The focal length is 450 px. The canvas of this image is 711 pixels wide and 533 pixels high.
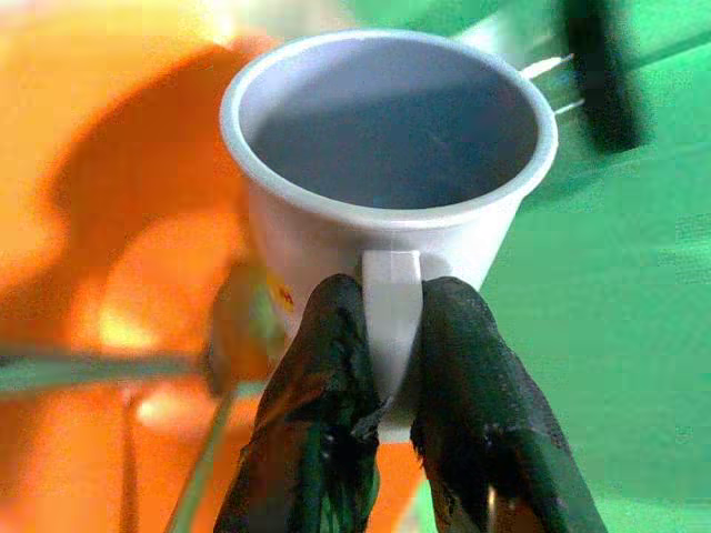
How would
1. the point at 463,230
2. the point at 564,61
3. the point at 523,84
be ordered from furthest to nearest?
the point at 564,61 > the point at 523,84 > the point at 463,230

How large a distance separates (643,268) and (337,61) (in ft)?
0.737

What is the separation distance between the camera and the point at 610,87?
0.733ft

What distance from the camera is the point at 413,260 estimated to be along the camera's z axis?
0.083 meters

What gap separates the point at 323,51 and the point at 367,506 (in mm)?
109

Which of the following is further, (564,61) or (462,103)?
(564,61)

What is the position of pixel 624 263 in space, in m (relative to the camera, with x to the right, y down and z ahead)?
(0.159, 0.002, 0.265)

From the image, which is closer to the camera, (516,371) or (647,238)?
(516,371)

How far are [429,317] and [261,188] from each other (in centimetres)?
3.8

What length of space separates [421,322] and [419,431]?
17 mm

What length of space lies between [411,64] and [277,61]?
0.038m

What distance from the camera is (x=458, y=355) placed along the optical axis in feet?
0.212

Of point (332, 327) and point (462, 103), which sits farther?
point (462, 103)

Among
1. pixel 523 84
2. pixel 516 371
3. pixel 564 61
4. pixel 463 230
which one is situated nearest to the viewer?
pixel 516 371

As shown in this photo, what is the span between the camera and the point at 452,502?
0.207ft

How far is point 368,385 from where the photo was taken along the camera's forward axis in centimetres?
6.8

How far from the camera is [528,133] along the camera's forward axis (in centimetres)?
10.5

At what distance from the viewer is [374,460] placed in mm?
71

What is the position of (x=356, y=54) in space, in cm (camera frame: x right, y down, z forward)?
(0.0, -5.7, 12.5)

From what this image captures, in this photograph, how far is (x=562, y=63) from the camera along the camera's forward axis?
0.233 metres

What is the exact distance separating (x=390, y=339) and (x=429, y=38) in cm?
8.7

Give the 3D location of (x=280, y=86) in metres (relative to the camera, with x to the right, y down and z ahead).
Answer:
(-0.020, -0.047, 0.120)

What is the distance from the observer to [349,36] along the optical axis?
4.79 inches
